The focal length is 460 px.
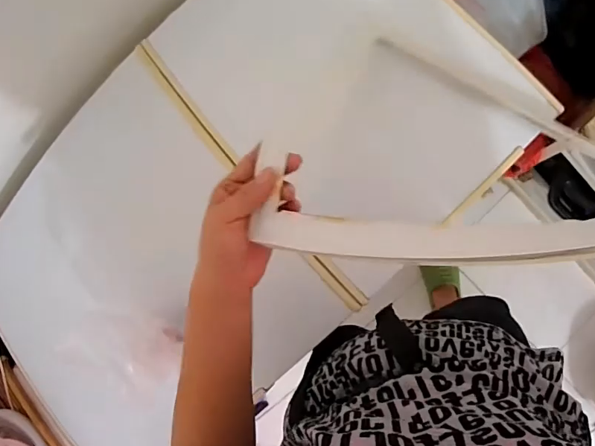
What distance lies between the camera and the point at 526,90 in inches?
20.91

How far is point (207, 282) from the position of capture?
0.399 meters

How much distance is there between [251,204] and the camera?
15.49 inches

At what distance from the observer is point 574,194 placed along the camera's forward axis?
1.023 meters

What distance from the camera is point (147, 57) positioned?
2.155ft

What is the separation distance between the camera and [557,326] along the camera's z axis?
117.3 centimetres

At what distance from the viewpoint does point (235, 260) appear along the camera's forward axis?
400mm

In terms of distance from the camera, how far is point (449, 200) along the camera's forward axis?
1.887 feet

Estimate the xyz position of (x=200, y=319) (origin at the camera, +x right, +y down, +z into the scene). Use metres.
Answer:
(-0.088, 0.086, 0.399)

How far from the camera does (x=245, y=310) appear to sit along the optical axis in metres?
0.410
